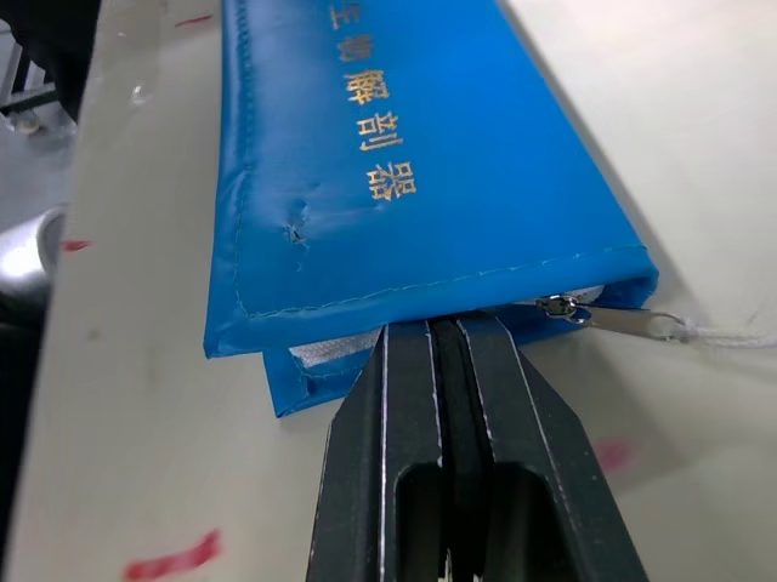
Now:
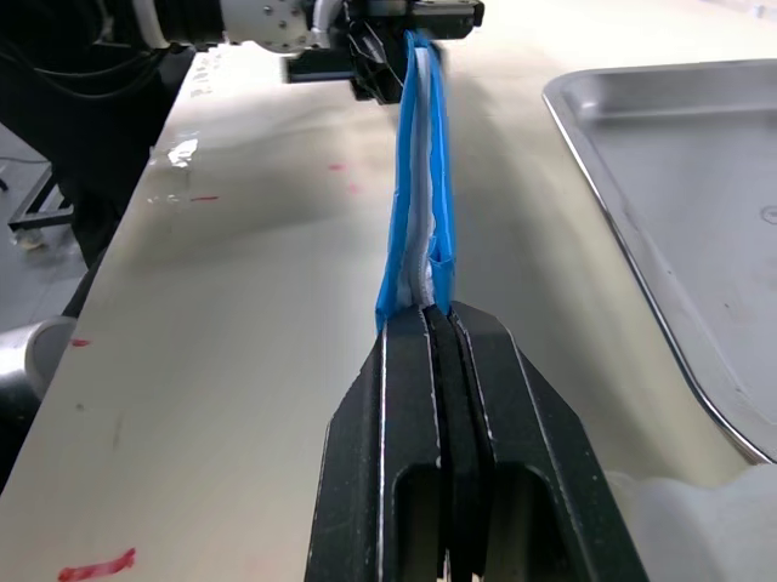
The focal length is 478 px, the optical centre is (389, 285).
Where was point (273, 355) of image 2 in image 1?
hidden
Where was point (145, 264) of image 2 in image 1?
[136, 124]
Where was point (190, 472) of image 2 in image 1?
[265, 417]
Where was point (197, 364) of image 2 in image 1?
hidden
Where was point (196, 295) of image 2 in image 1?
[215, 158]
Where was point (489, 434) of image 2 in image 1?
on the gripper
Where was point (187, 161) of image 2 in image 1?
out of view
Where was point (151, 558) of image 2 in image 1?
[240, 544]
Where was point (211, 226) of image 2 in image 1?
[214, 56]
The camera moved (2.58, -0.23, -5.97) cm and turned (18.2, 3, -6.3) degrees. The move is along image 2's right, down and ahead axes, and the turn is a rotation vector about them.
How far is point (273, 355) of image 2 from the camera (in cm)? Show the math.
Same point in image 1: hidden, so can't triangulate
Depth by eye ≈ 18.2 cm
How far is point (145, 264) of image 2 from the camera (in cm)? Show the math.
Same point in image 1: (136, 124)
Lens distortion: small
Without the rotation = (136, 124) rotated by (-18.2, -3, 6.3) degrees = (131, 252)
Parallax in x = 131 − 145 = -14 px
Pixels from centre = 131 − 389 = -258 px
Depth = (focal length × move right − pixels from centre × move ahead) / parallax = (478 × 2.58 − (-258) × (-5.97)) / (-14) = (1233.24 − 1540.26) / (-14) = -307.02 / (-14) = 21.9 cm
